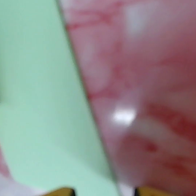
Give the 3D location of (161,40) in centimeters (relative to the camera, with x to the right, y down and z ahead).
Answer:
(1.9, -1.7, 6.9)

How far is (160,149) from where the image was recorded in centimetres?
8.2

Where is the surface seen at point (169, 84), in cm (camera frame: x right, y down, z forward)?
(2.2, -0.4, 7.3)

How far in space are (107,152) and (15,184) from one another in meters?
0.113

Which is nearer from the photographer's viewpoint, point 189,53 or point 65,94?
point 189,53

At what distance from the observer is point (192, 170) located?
7.7cm

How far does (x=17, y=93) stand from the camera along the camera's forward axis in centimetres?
12.6

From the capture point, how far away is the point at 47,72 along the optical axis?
10.5 centimetres

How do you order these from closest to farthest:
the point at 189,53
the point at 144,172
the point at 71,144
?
the point at 189,53 < the point at 144,172 < the point at 71,144

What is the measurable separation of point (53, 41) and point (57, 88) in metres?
0.020

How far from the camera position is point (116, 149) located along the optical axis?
0.312 feet

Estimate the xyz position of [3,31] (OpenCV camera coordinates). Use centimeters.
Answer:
(-4.9, -3.4, 11.7)

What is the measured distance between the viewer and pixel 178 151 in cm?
7.8

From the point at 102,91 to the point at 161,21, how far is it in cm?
3.4

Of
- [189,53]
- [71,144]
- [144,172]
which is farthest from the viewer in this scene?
[71,144]

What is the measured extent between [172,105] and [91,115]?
3.5 centimetres

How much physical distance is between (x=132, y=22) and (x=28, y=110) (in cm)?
7.6

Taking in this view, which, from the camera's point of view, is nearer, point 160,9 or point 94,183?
point 160,9

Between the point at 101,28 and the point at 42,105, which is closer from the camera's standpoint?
the point at 101,28

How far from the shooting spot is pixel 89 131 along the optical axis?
0.333 ft

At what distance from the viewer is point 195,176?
0.077m

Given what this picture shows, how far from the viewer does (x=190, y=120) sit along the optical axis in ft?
0.237
